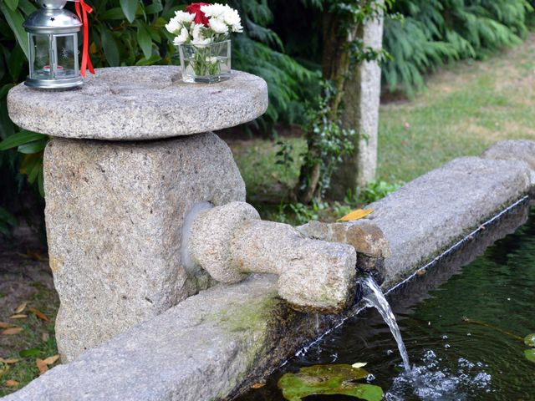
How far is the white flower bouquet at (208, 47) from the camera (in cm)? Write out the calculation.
Edge pixels: (202, 2), (202, 82)
Actual size ≈ 30.6 cm
Size in the image = 82 - 2 = 80 px
Focal length ≈ 810 px
Distance from the camera = focal length × actual size / size in the image = 810 × 30.6 / 80 = 309.8 cm
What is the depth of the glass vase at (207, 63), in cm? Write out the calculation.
Edge pixels: (179, 60), (231, 60)
Actual size ≈ 19.9 cm
Size in the image = 231 - 179 = 52 px
Distance from the camera = focal length × actual size / size in the image = 810 × 19.9 / 52 = 310.0 cm
